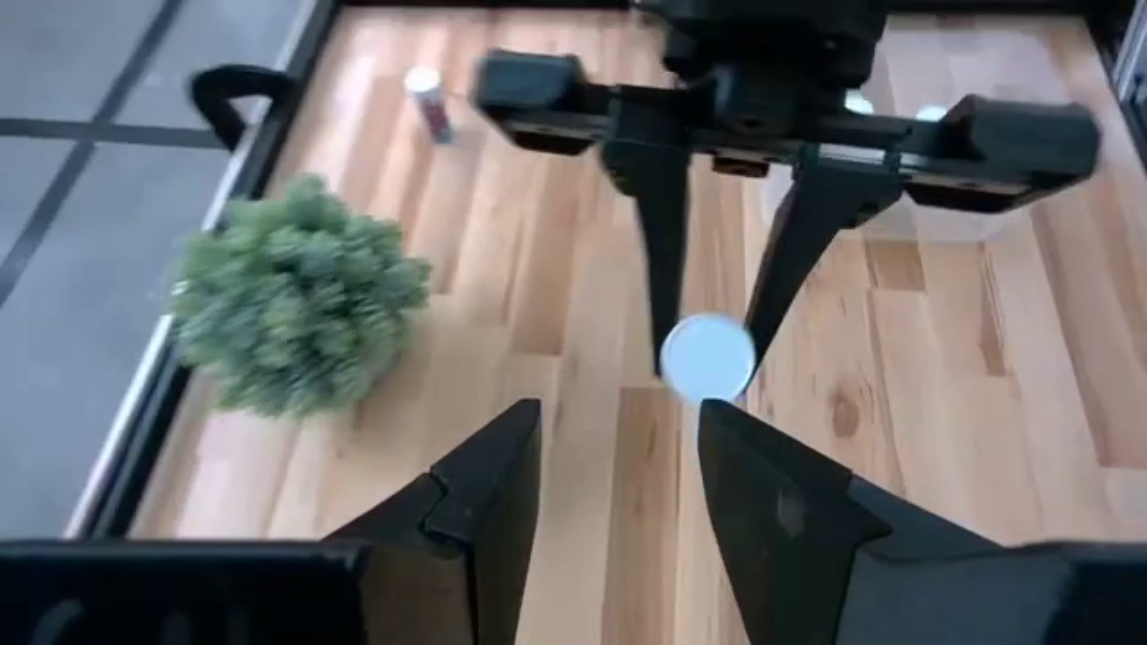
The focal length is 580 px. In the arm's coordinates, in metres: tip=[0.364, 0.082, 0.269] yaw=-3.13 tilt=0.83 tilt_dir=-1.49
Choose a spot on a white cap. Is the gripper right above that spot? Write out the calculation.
White cap: pixel (707, 355)
Where the gripper would land: (629, 568)
Error right in the picture ≈ 0.023 m
Error up in the picture ≈ 0.038 m
Picture right, in the arm's axes = (cos(yaw), sin(yaw)) = (cos(-3.13), sin(-3.13)) = (-1.000, -0.012)
Picture up, in the arm's axes = (-sin(yaw), cos(yaw)) = (0.012, -1.000)
Move = error right × picture right + error up × picture up = 0.023 × (-1.000, -0.012) + 0.038 × (0.012, -1.000) = (-0.023, -0.038) m
New position = tip + move = (0.364, 0.082) + (-0.023, -0.038) = (0.341, 0.044) m
Distance to move = √((-0.023)² + (-0.038)²) = 0.044 m
Lined up (within 0.02 m)? 0.044 ≥ 0.02, so no
